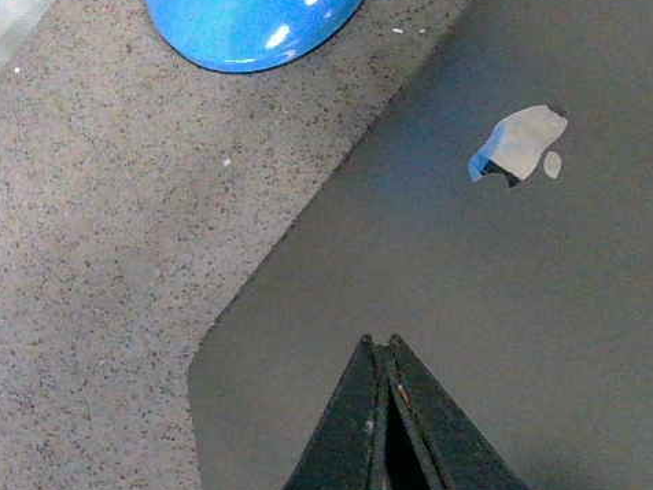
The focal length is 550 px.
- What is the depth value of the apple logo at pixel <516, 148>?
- The camera is 235 mm from the apple logo at pixel <516, 148>.
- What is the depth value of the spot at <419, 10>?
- The camera is 269 mm from the spot at <419, 10>.
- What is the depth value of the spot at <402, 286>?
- The camera is 237 mm from the spot at <402, 286>.
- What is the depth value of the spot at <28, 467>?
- The camera is 278 mm from the spot at <28, 467>.
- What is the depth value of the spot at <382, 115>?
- The camera is 262 mm from the spot at <382, 115>.
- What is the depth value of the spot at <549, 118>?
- The camera is 233 mm from the spot at <549, 118>.
